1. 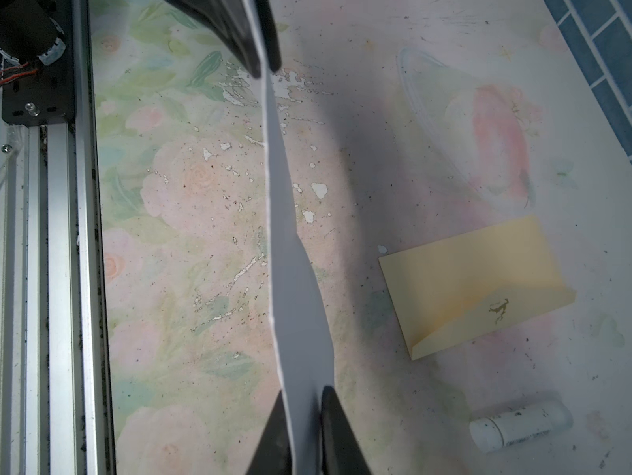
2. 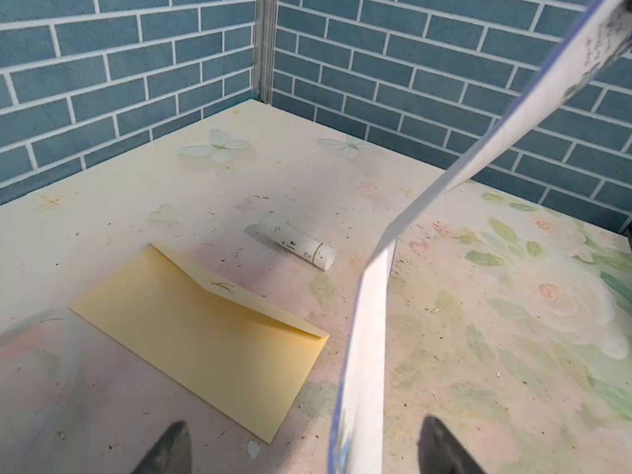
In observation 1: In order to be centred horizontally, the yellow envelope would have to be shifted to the left.
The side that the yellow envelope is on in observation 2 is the left.
